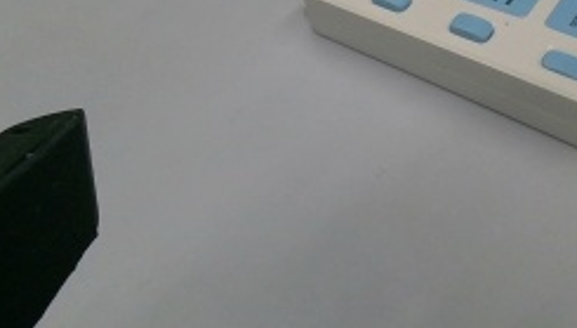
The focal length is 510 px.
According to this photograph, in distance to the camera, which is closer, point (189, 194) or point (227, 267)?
point (227, 267)

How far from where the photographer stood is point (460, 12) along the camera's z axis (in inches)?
9.03

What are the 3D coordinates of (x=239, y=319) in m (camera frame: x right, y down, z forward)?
(-0.019, 0.061, 0.207)

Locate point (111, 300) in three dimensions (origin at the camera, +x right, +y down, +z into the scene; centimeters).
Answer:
(-7.4, 5.7, 22.3)

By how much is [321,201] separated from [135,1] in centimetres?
19.8

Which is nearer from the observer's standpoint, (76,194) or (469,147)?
(76,194)

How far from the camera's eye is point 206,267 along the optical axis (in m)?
0.22

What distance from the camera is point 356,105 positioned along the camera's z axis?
0.25m

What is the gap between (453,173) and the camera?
0.22 meters

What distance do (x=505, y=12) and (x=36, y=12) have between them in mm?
298

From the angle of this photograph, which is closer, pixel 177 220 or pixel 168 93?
pixel 177 220

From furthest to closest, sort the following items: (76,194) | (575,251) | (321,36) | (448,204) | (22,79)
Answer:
(22,79) > (321,36) > (448,204) > (575,251) > (76,194)

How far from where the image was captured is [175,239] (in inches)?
9.12

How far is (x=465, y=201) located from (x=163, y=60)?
0.18m

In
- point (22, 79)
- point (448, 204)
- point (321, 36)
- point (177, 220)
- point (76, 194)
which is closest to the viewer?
point (76, 194)

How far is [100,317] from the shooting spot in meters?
0.22

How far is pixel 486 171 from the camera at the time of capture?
0.714 ft

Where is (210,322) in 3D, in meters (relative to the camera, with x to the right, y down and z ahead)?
(-0.030, 0.062, 0.209)

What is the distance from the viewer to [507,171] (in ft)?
0.71

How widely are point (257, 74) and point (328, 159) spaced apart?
0.226 feet

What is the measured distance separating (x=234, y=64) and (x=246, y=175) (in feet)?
0.24

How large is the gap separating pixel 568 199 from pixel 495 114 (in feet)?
0.16

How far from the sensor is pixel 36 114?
292 millimetres
